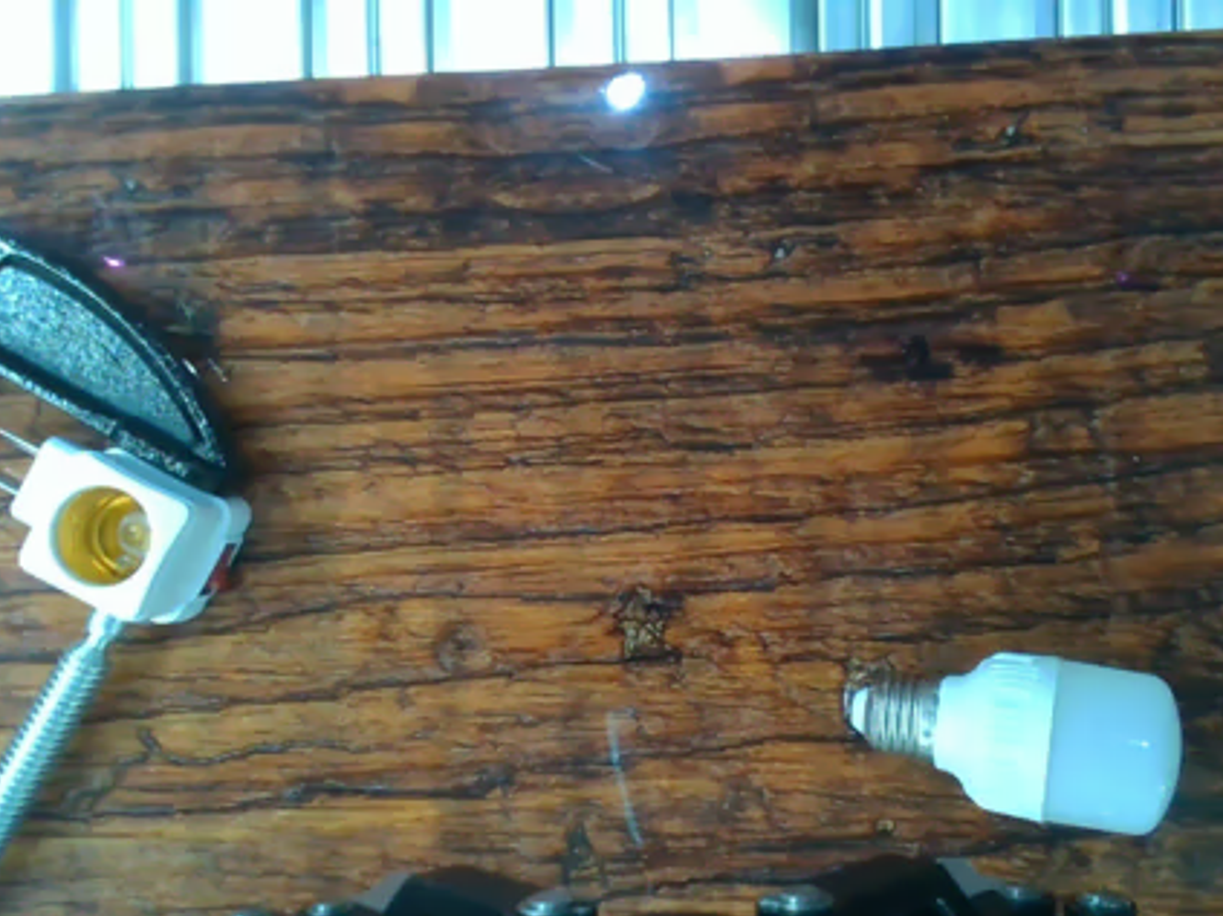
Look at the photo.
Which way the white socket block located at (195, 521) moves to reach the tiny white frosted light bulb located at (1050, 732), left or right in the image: right.
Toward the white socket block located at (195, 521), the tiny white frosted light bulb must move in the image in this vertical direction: up.
